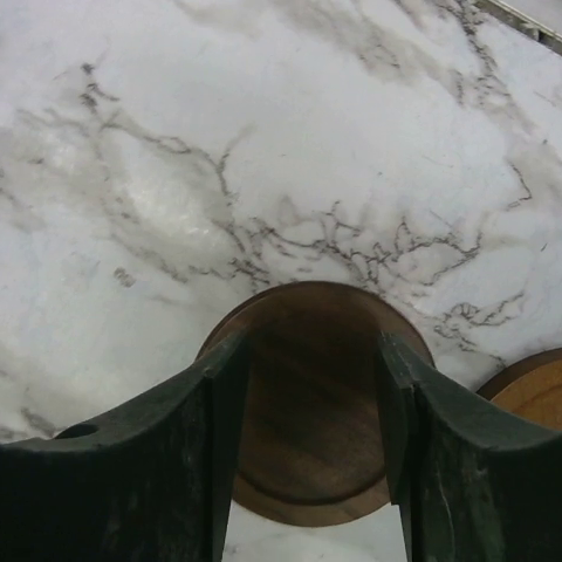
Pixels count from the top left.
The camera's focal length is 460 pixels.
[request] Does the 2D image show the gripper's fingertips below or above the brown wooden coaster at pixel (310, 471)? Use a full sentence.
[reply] The gripper's fingertips appear above the brown wooden coaster at pixel (310, 471) in the 2D image.
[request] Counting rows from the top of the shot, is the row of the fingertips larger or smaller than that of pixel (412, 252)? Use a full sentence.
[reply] The row number is larger for the fingertips.
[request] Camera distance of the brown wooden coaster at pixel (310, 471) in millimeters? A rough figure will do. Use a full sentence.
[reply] The brown wooden coaster at pixel (310, 471) sits 165 millimetres from the camera.
